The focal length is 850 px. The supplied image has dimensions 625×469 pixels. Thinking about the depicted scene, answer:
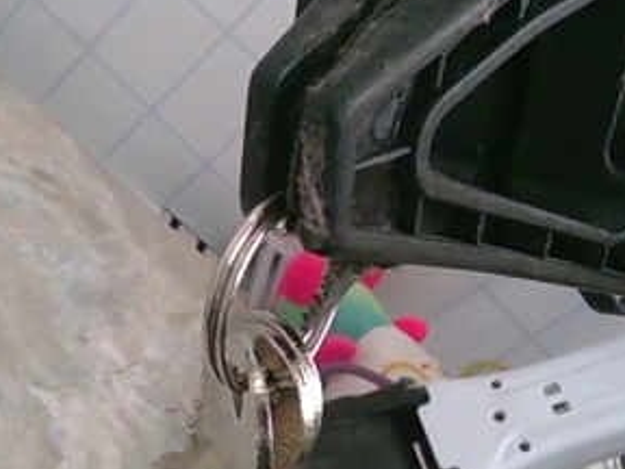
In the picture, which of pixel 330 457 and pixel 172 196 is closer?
pixel 330 457

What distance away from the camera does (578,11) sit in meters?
0.115

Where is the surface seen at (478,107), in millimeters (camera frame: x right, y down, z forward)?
(23, -18, 124)

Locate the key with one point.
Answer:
(213, 457)

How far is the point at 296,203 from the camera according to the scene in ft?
0.242

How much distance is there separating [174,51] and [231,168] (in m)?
0.110

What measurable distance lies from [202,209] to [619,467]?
67.2 centimetres

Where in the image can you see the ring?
[239, 292]

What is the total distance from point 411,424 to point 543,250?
338 millimetres

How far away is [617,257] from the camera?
0.413ft

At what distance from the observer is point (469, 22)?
7.9cm

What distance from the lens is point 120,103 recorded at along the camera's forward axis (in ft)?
2.311

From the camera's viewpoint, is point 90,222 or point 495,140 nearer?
point 495,140

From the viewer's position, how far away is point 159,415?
525 millimetres

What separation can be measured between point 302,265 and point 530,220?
0.557 metres

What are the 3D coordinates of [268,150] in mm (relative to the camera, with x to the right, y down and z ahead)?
(-4, -7, 74)

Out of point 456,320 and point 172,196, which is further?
point 456,320

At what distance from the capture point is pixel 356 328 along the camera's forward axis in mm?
656

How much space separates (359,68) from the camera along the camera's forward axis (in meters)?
0.072
